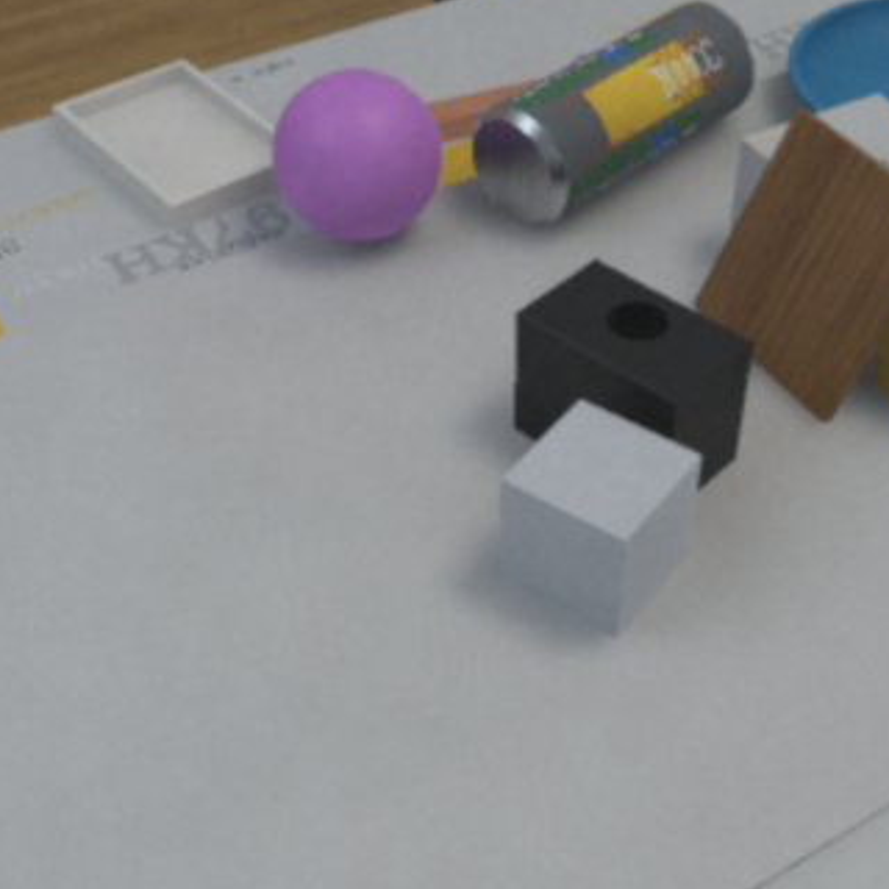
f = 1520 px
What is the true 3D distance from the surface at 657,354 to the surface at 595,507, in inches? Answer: 2.6
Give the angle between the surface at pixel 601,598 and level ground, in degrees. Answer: 90
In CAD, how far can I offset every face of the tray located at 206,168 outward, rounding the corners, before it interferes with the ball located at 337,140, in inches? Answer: 0.8
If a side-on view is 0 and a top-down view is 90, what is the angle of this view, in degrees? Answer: 43
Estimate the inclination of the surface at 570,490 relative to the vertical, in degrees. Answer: 90
